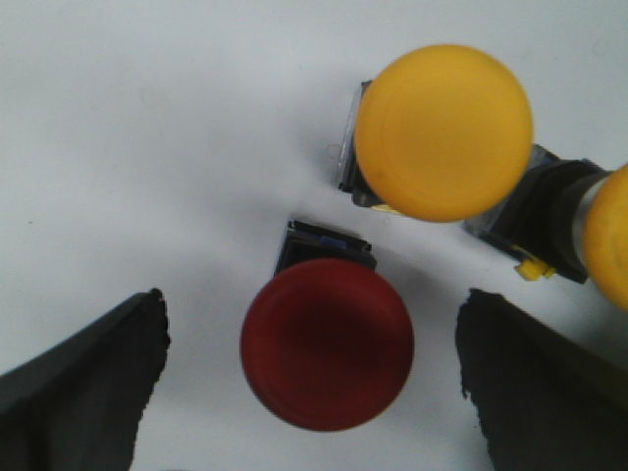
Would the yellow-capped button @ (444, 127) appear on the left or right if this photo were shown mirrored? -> left
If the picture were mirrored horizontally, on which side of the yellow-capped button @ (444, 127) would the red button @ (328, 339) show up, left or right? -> right
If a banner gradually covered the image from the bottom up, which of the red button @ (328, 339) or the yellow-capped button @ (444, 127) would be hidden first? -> the red button
